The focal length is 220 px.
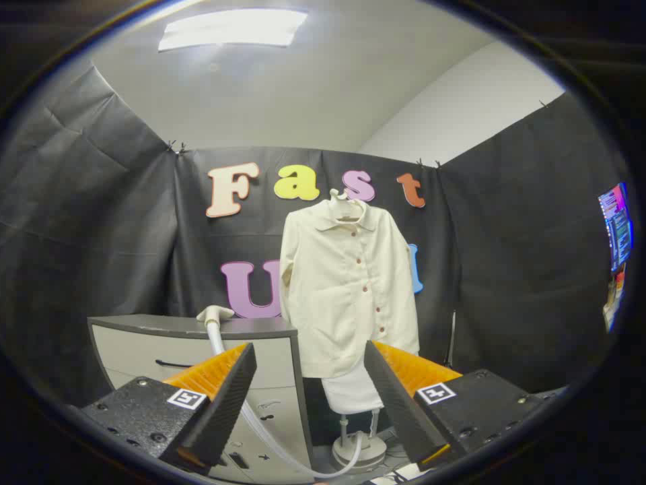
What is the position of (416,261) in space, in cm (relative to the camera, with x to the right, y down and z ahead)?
(52.9, 11.5, 116.6)

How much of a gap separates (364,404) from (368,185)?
119.5 cm

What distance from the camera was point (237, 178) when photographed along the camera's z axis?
1000 mm

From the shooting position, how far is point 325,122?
2.24 metres

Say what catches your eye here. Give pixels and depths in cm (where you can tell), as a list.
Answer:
- dark drawer handle (164,363): 30.7 cm
- white stand (351,397): 45.4 cm
- lit screen (615,225)
- cream button-up shirt (348,289): 62.0 cm

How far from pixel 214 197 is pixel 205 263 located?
35.4 cm

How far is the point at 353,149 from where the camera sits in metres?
2.81

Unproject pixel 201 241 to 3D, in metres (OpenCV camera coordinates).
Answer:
(-0.534, -0.010, 0.868)

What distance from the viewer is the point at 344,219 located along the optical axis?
2.436ft

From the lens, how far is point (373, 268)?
0.68m

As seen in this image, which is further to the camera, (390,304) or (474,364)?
(474,364)

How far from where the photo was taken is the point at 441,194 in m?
1.35

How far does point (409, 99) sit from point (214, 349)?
9.364ft

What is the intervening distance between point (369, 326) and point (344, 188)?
85.3 centimetres

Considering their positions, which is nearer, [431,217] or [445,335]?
[445,335]

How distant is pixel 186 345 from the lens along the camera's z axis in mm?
339

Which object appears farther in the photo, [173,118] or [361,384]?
[173,118]

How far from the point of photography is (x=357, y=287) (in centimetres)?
63.1
